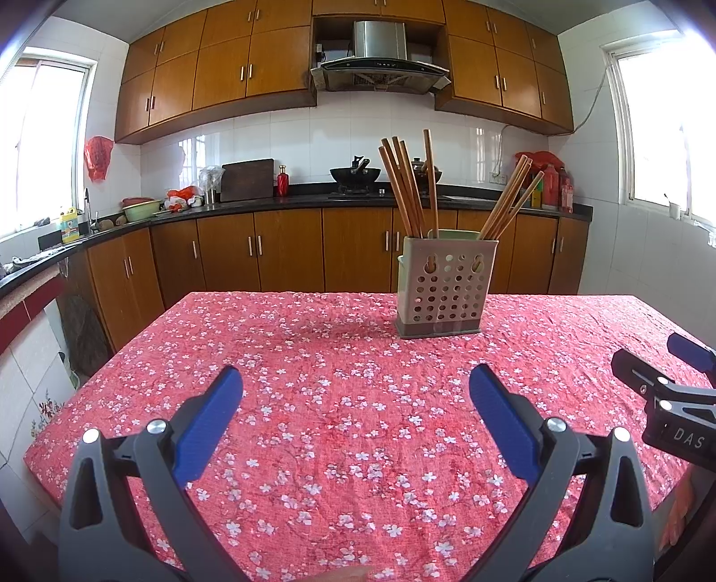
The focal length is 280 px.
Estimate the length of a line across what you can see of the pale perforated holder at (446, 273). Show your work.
True size ≈ 15.5 cm
Edges: (444, 335), (448, 230)
Size in pixels = √((448 - 444)² + (335 - 230)²) = 105 px
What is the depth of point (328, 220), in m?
1.447
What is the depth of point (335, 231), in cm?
147.1
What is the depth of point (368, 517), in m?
0.146
